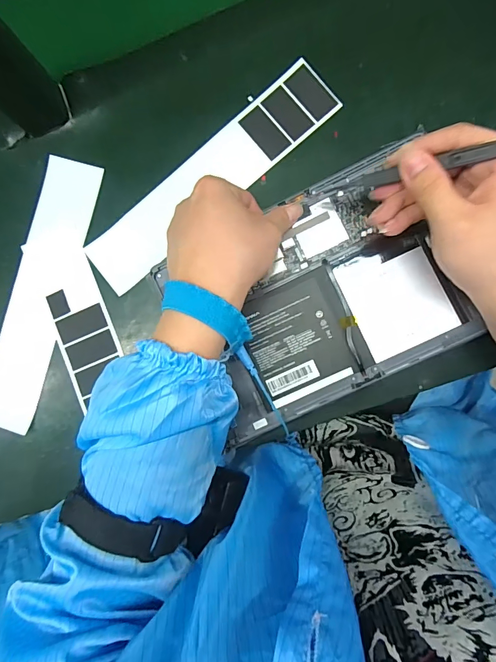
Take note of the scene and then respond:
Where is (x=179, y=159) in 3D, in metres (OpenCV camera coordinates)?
(-0.064, -0.160, 0.355)

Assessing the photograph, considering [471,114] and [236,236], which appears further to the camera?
[471,114]

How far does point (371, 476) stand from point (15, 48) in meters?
0.45

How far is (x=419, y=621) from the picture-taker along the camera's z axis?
0.18 metres

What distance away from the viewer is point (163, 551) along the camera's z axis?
0.24m

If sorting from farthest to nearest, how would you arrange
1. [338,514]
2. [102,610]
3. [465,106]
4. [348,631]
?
[465,106]
[338,514]
[102,610]
[348,631]

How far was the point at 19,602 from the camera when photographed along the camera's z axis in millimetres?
227

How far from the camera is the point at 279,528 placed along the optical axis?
0.26 m

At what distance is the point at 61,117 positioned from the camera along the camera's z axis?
1.179 ft

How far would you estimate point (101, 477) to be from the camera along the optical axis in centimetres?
23.4

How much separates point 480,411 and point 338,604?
333mm

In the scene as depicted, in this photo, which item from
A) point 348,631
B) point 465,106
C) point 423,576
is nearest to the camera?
point 348,631

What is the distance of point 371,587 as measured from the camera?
0.21 meters

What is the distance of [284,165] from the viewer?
346 millimetres

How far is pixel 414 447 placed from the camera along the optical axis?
0.29 meters

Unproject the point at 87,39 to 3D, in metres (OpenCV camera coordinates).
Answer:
(-0.167, -0.302, 0.394)

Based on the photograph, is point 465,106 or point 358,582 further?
point 465,106

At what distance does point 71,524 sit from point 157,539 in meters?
0.05

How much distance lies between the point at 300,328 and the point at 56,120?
0.30 m

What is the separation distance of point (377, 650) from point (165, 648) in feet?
0.34

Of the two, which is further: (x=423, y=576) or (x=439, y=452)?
(x=439, y=452)

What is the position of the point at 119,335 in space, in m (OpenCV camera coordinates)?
(-0.122, 0.004, 0.363)

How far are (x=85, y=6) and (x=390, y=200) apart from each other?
372 millimetres
